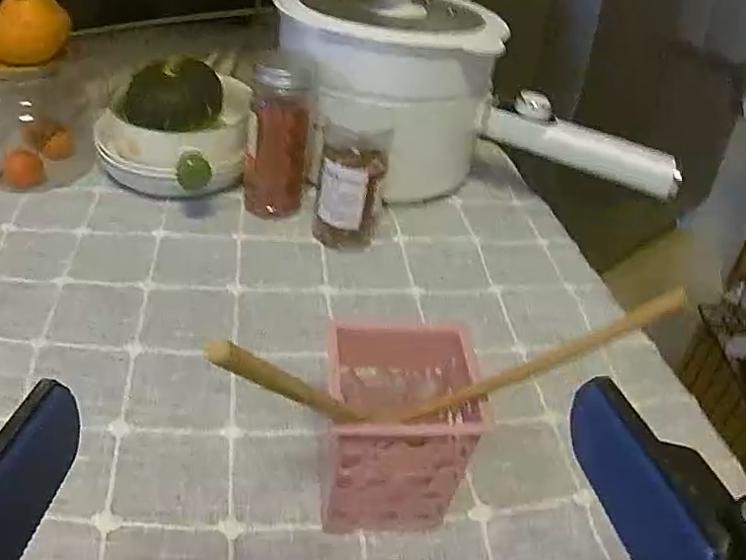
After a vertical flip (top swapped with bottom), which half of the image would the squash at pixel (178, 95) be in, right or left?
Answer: left
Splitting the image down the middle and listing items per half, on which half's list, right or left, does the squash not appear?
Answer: right
